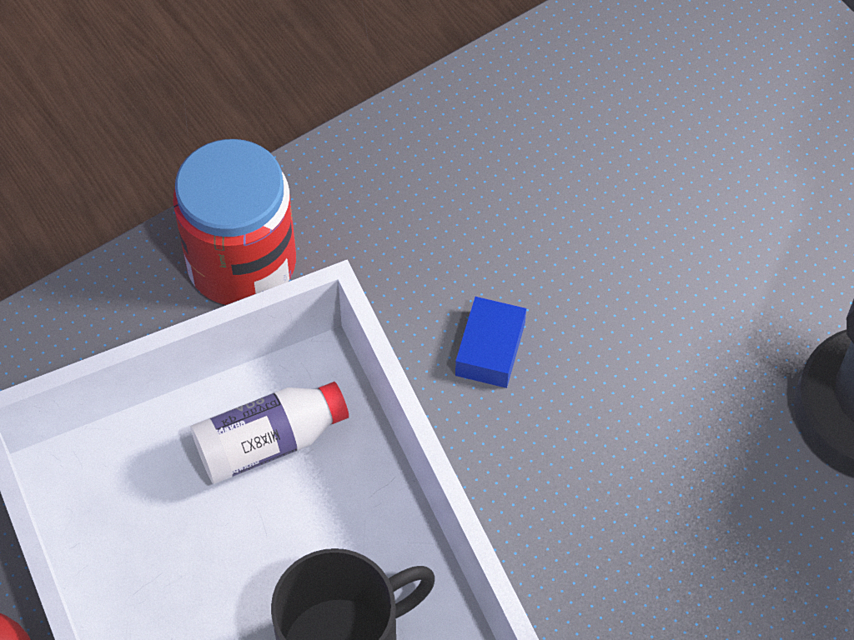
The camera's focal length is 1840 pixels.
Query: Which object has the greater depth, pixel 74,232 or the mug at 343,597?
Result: pixel 74,232
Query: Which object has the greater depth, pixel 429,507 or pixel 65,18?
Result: pixel 65,18
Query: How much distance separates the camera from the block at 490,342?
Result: 1.4m
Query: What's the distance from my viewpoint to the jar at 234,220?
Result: 1.4m
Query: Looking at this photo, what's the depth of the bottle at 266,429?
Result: 1.4m
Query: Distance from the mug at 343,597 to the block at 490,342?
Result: 0.2m
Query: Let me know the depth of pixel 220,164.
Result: 1.4m
